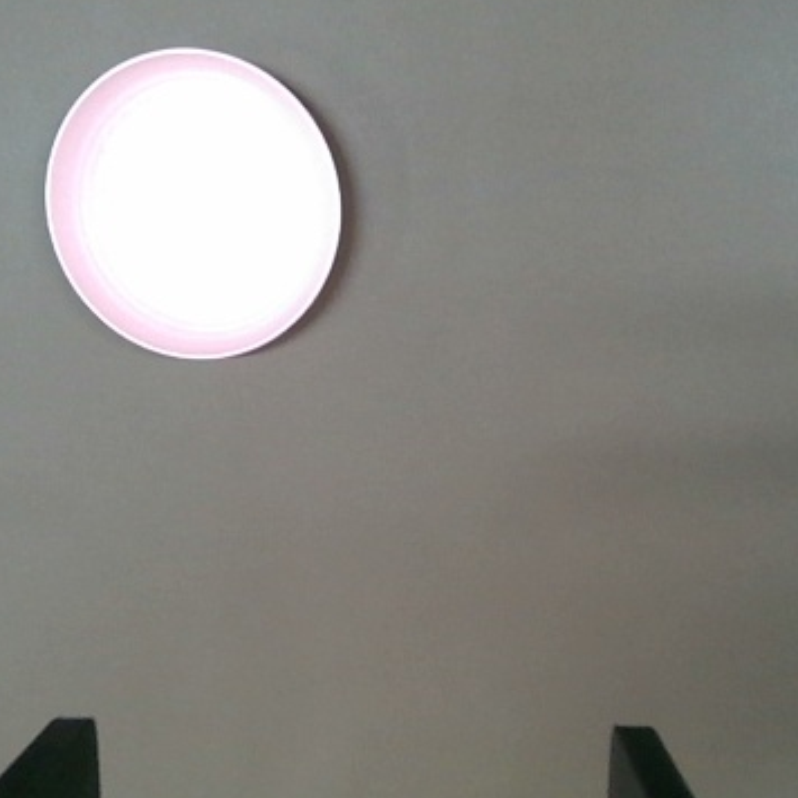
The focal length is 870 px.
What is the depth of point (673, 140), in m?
0.561
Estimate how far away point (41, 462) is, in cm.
64.6
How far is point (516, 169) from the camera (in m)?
0.571
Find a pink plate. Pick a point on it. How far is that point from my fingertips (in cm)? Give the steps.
Where the fingertips would meet: pixel (356, 777), depth ≈ 16.4 cm
Pink plate: pixel (191, 182), depth ≈ 58.0 cm
Forward = object depth - fingertip depth = 58.0 - 16.4 = 41.6 cm
Right of the fingertips ≈ -13.6 cm
Down from the fingertips ≈ -24.1 cm
Total distance = √(forward² + right² + down²) = √(41.6² + (-13.6)² + (-24.1)²) = 50.0 cm
